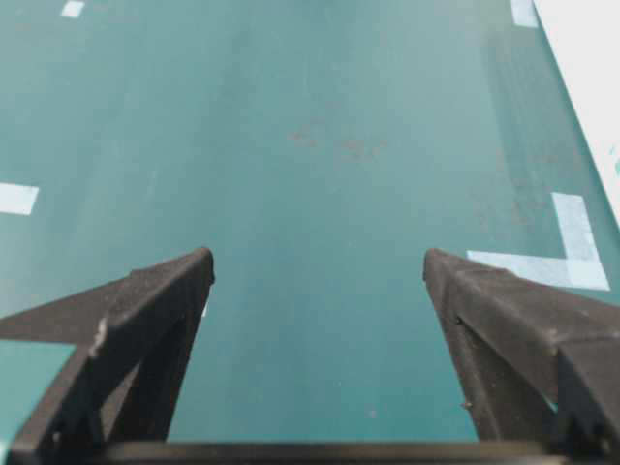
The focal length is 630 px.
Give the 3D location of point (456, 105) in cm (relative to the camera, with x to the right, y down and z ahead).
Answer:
(9.5, -8.7, 40.0)

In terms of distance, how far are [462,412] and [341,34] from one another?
273 millimetres

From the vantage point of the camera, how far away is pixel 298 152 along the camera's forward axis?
35.5 cm

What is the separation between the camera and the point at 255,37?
41.6 centimetres

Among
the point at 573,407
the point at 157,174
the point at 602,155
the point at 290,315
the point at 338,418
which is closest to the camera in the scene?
the point at 573,407

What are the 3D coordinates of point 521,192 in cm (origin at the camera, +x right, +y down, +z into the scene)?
(12.3, -2.8, 35.9)

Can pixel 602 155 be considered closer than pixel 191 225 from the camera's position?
No

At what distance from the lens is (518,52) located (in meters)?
0.445

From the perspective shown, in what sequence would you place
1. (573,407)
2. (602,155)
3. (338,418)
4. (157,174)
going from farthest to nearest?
1. (602,155)
2. (157,174)
3. (338,418)
4. (573,407)

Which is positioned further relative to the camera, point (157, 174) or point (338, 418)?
point (157, 174)

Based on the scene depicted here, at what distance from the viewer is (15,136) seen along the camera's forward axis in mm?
335

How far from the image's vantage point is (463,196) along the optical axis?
1.151 feet

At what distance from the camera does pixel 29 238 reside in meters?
0.296

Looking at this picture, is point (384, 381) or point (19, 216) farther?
point (19, 216)

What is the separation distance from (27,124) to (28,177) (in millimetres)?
40

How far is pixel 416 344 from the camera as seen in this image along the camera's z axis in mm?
288

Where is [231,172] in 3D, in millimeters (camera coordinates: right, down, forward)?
(-41, -37, 339)

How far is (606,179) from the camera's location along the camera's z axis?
36.2 centimetres

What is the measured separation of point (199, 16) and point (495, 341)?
14.48 inches

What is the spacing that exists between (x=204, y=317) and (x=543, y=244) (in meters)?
0.183

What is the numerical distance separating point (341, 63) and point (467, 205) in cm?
13.4

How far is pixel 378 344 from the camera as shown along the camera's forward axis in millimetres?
285
